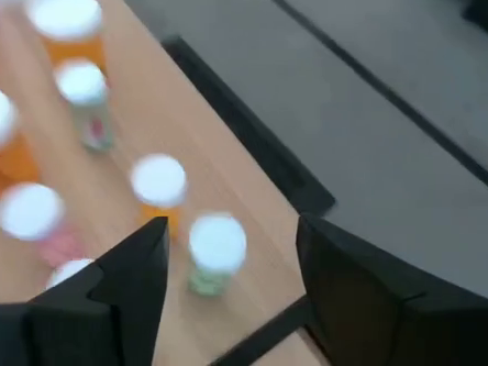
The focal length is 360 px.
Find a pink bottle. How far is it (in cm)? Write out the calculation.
Pixel: (31, 210)
Endpoints: (30, 241), (61, 200)
Size in the image = sqrt((61 - 30)^2 + (241 - 200)^2) = 51 px
True size ≈ 2.2 cm
Depth = focal length * true size / size in the image = 360 * 2.2 / 51 = 15.5 cm
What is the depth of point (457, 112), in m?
1.55
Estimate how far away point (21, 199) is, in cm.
16.1
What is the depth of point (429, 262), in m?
1.20
